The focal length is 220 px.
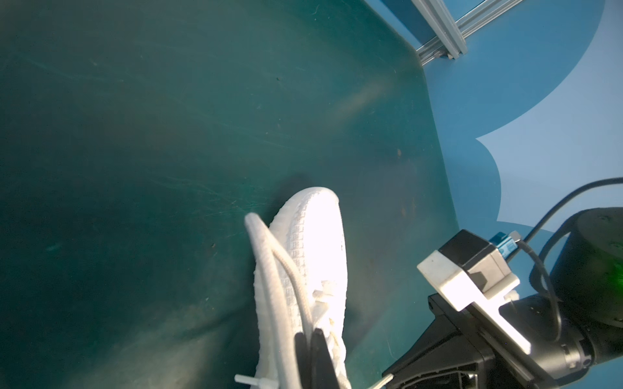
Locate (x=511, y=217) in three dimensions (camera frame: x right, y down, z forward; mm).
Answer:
(506, 19, 540)

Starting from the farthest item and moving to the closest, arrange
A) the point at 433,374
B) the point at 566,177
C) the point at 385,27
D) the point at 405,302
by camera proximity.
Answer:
the point at 566,177, the point at 385,27, the point at 405,302, the point at 433,374

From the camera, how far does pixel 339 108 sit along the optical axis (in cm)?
28.1

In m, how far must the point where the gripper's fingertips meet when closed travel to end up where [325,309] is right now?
0.065

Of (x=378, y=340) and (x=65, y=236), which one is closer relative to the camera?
(x=65, y=236)

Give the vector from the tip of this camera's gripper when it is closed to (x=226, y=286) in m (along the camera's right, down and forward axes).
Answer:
(-0.057, 0.001, 0.061)

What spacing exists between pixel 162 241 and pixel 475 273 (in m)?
0.203

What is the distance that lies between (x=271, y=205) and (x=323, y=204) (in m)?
0.045

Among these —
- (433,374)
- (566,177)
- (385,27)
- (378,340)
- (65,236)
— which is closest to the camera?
(65,236)

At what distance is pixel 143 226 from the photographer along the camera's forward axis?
12.8 centimetres

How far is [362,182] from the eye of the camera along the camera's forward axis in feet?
0.959

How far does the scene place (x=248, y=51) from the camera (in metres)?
0.198

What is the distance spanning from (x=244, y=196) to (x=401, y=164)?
0.308m

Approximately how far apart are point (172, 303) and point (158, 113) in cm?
11.3

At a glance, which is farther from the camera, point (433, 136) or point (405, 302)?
point (433, 136)

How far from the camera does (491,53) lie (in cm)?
51.3

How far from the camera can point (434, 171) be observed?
50.7 cm

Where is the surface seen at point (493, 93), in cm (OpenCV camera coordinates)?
(44.6, -25.9, 52.3)

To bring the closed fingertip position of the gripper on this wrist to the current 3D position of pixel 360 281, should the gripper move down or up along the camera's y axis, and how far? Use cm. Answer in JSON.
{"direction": "down", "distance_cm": 3.0}

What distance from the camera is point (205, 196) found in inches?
6.06

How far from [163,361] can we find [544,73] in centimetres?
76.8

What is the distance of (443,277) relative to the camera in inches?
6.09

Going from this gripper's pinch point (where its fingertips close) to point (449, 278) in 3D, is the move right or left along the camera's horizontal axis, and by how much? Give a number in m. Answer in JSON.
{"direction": "right", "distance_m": 0.099}

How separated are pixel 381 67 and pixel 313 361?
443 millimetres

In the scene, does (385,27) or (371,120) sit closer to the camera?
(371,120)

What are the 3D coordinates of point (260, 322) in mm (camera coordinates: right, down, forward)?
(-34, 77, 159)

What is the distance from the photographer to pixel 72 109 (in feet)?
0.379
